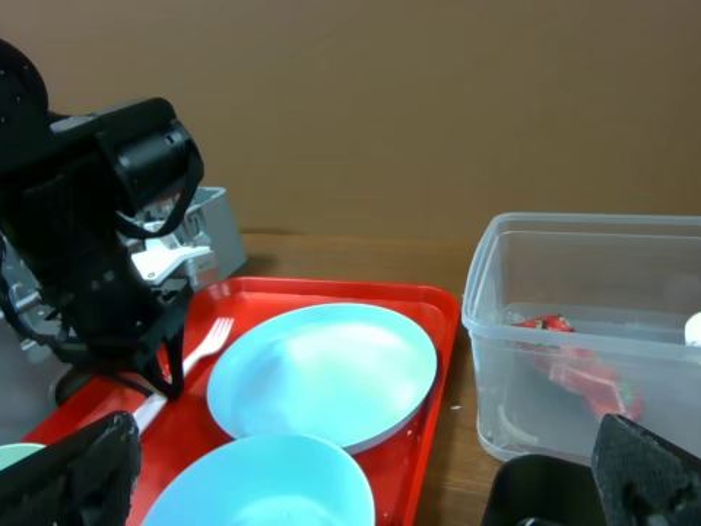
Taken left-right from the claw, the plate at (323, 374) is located 0.038 m left.
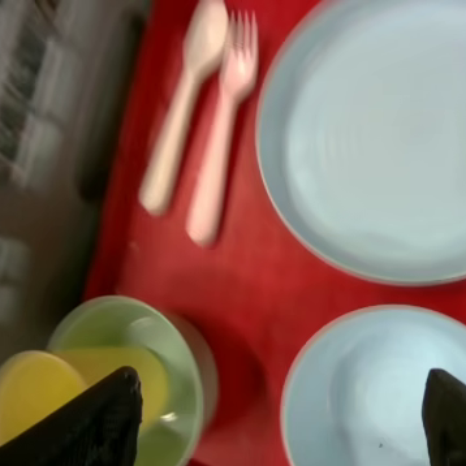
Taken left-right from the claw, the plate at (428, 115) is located 0.088 m right.
